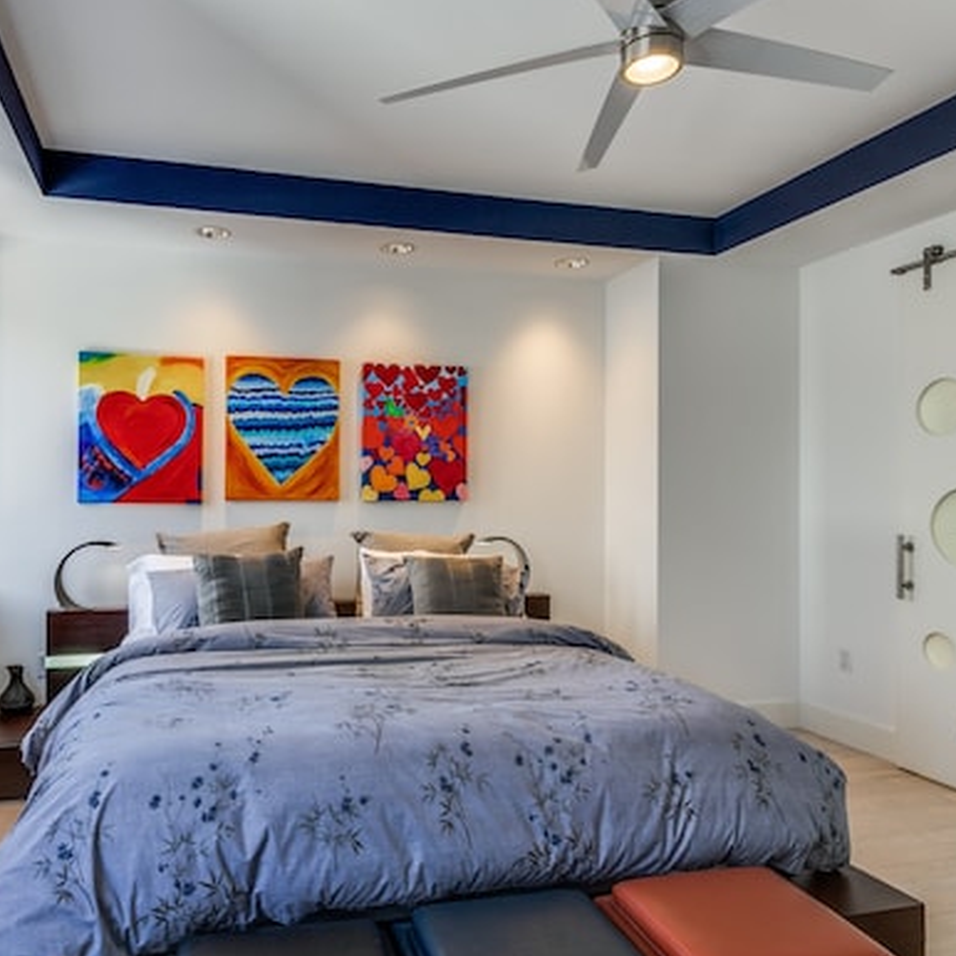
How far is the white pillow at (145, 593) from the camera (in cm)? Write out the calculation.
Opposite edges: (157, 552), (157, 634)
Actual size ≈ 33.6 cm
Size in pixels = 634 − 552 = 82 px
Focal length ≈ 800 px
Distance from the camera = focal length × actual size ÷ size in pixels = 800 × 33.6 ÷ 82 = 327.8 cm
